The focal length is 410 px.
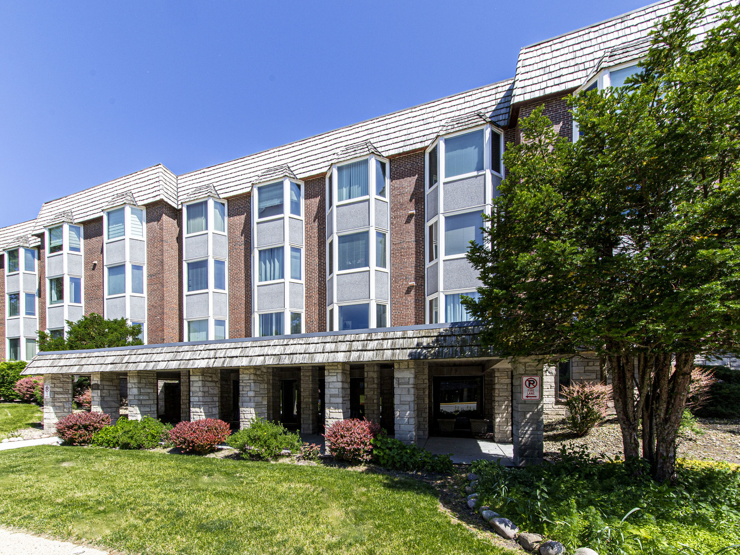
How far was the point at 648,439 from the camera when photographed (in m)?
7.81

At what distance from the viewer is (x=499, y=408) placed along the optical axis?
43.0ft

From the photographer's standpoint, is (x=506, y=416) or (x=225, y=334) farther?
(x=225, y=334)

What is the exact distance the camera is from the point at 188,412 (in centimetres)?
1661

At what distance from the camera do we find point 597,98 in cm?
703

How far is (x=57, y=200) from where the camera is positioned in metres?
25.7

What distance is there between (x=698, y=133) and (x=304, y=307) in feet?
50.0

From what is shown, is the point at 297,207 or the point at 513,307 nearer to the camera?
the point at 513,307

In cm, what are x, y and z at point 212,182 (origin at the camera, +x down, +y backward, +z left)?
(-507, -2161, 838)

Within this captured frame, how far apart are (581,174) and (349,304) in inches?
448

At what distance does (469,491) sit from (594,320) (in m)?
3.86

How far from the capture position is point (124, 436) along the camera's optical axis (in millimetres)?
11953

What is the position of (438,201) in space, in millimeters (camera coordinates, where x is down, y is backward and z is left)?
(-2922, -16049, -2599)

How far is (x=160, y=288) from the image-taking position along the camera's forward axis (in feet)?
69.4

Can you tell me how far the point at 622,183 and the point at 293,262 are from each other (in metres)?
14.4

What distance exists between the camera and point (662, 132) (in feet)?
21.0

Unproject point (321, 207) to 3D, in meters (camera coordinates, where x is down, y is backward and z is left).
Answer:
(-3.26, -19.14, 2.26)

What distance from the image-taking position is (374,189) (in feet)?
56.4

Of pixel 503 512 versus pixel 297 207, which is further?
pixel 297 207

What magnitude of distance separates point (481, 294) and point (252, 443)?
23.0 ft

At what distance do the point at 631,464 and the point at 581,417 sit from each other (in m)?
4.63

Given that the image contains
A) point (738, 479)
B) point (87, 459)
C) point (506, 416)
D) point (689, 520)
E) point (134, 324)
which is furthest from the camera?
point (134, 324)

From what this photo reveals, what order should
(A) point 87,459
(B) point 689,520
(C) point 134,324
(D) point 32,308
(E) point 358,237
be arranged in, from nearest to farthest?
1. (B) point 689,520
2. (A) point 87,459
3. (E) point 358,237
4. (C) point 134,324
5. (D) point 32,308
